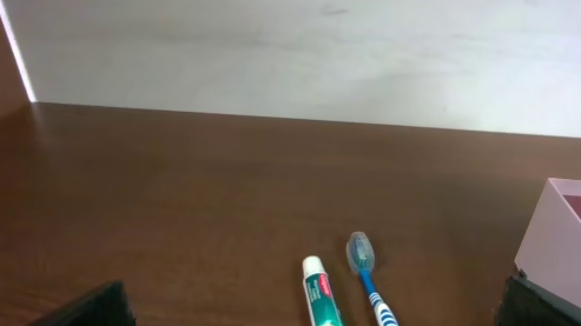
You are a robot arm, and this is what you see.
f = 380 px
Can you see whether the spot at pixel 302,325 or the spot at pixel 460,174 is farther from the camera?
I think the spot at pixel 460,174.
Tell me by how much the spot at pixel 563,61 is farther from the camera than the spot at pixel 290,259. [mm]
Approximately 176 millimeters.
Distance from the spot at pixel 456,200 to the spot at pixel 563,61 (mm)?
Around 297 millimeters.
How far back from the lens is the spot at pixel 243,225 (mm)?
Approximately 393 millimeters.
